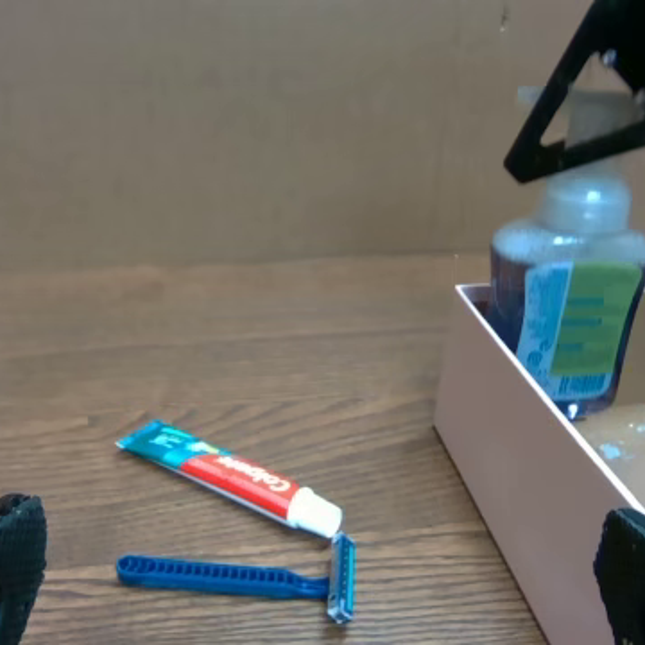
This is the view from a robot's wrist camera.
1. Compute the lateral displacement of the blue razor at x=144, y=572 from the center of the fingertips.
About 82 millimeters to the left, I think.
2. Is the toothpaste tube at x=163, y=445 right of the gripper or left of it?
The toothpaste tube at x=163, y=445? left.
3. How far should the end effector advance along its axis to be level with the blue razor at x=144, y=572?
Approximately 122 millimeters.
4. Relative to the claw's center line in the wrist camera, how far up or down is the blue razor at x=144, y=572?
Target offset 153 millimeters down.
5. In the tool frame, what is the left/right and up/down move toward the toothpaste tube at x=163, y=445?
It's 92 millimeters to the left and 145 millimeters down in the gripper's frame.
